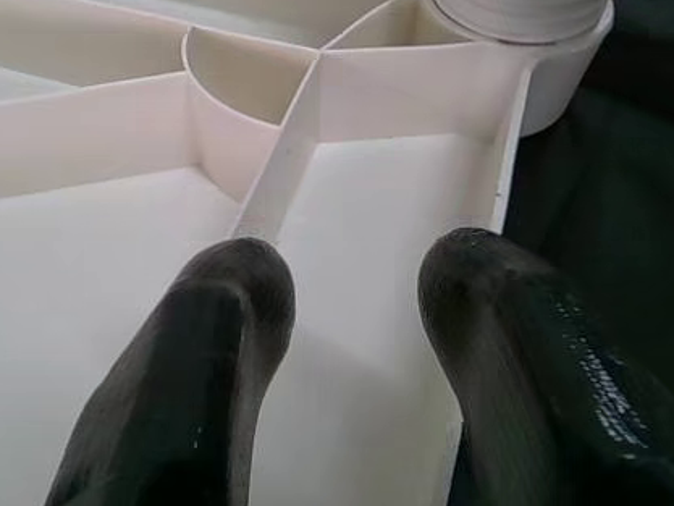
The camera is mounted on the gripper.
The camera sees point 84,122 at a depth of 6.4 inches.
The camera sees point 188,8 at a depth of 8.9 inches.
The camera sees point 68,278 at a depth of 6.3 inches.
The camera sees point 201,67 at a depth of 7.0 inches.
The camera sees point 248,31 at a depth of 8.7 inches.
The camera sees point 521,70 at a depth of 7.0 inches.
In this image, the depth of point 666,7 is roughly 8.6 inches.
